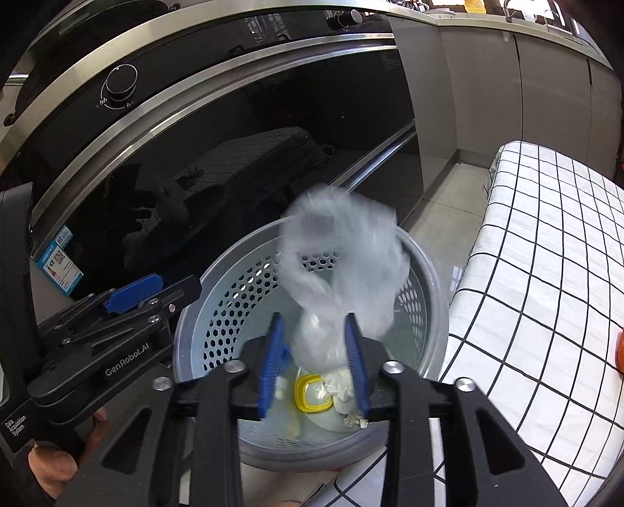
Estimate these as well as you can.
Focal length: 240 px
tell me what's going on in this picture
a black gripper with blue-lined fingers is over a grey perforated basket with a blurry clear plastic bag in it, beside a table with a white and black grid cloth and a black oven-like appliance in a kitchen.
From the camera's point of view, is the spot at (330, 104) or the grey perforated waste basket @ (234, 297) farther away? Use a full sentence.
Between the spot at (330, 104) and the grey perforated waste basket @ (234, 297), the one that lies farther from the camera is the spot at (330, 104).
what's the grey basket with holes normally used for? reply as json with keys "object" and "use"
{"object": "grey perforated basket", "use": "holding trash or other loose items"}
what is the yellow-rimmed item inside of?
the grey perforated basket
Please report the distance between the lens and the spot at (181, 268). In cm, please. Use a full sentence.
The photo places the spot at (181, 268) at a depth of 32.2 centimeters.
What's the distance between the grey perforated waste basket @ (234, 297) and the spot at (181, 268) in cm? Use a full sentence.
As the crow flies, the grey perforated waste basket @ (234, 297) to the spot at (181, 268) is 10.2 centimeters.
